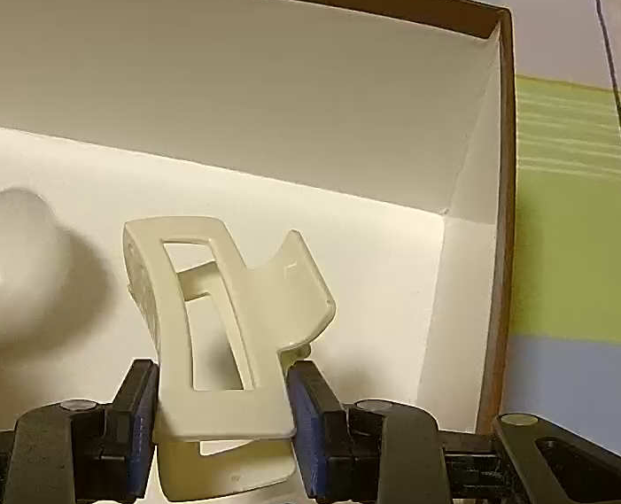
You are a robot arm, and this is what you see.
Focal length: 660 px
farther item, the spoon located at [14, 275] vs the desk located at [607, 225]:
the desk
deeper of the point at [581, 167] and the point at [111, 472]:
the point at [581, 167]
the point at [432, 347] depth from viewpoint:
0.26 m
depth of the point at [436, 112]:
0.26 m
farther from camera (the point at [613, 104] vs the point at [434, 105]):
the point at [613, 104]
